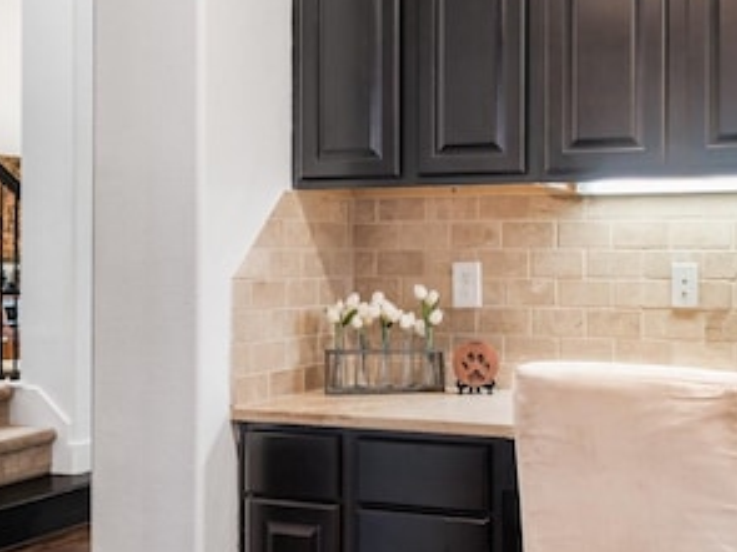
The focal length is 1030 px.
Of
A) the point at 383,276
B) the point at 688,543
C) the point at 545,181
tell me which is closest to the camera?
the point at 688,543

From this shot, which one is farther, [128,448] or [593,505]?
[128,448]

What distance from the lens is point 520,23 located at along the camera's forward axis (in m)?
2.73

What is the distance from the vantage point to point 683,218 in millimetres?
2878

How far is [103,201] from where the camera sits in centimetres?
286

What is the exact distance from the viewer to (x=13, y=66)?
932cm

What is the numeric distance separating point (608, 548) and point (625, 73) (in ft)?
3.99

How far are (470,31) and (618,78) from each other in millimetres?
441

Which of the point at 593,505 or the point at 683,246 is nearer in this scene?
the point at 593,505

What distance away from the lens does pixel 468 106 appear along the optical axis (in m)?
2.81

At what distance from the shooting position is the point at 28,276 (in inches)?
219

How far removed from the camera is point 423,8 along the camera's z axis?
2.87m

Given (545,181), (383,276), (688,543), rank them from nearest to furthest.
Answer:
(688,543) < (545,181) < (383,276)

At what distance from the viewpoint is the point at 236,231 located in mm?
2851

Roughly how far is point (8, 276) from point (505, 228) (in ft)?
23.3

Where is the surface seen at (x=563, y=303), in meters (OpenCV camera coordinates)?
(0.59, 0.08, 3.06)

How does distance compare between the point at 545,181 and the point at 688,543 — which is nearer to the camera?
the point at 688,543

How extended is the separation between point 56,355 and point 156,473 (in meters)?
2.95

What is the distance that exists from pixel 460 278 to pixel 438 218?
21cm

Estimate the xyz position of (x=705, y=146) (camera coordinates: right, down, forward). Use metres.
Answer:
(0.84, -0.33, 2.50)

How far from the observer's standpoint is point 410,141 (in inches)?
114

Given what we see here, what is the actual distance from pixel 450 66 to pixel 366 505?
120 centimetres

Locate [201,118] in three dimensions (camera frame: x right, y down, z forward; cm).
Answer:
(-42, -40, 271)
